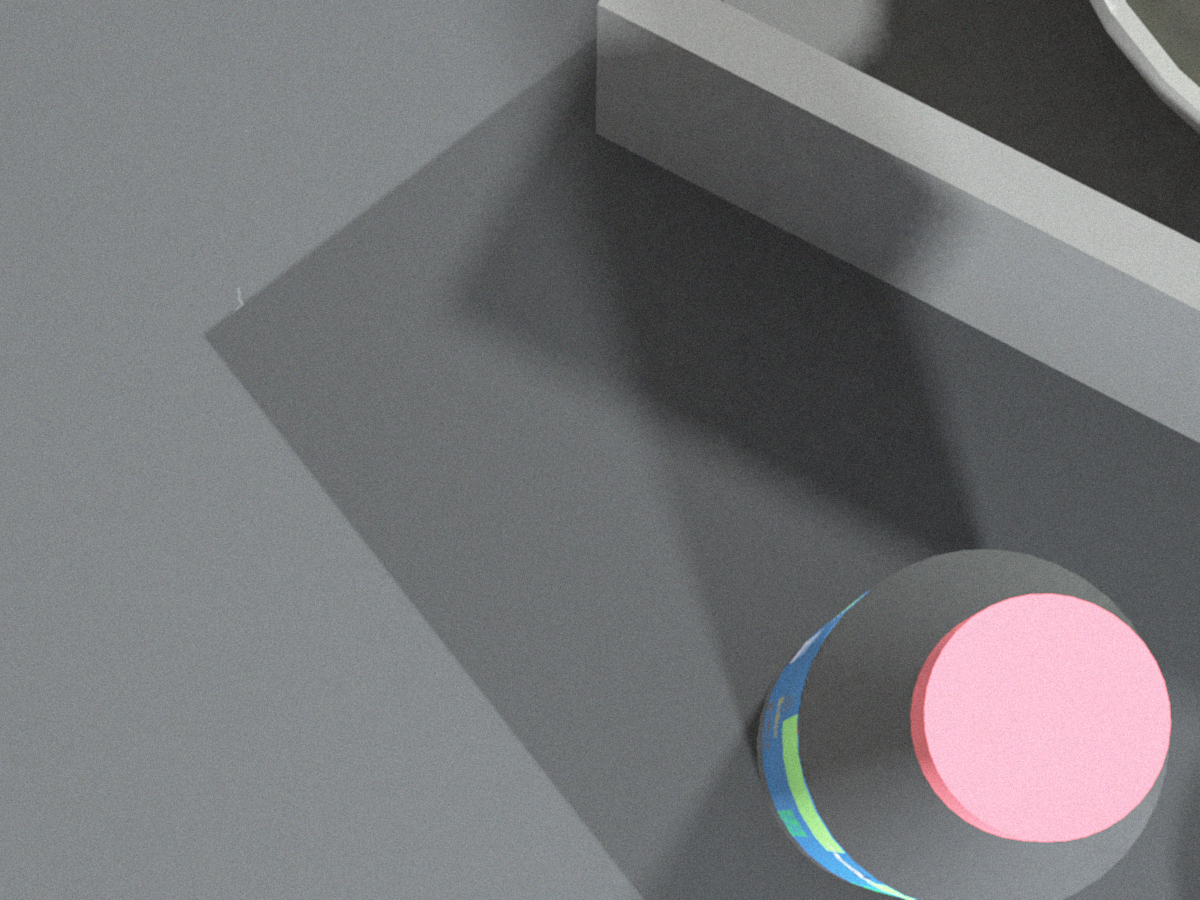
What is the distance between the camera and the bottle located at 968,733?
Answer: 30.4 cm
Could you check which is nearer to the camera, point 1182,190 or point 1143,816?
Answer: point 1143,816
Straight-line distance, point 752,2 to the bottle located at 968,733?
Answer: 20.3 cm
distance camera point 890,770
Answer: 32.9 cm
Which lies at a shorter distance from the camera: point 146,119 or point 1188,345?
Answer: point 1188,345
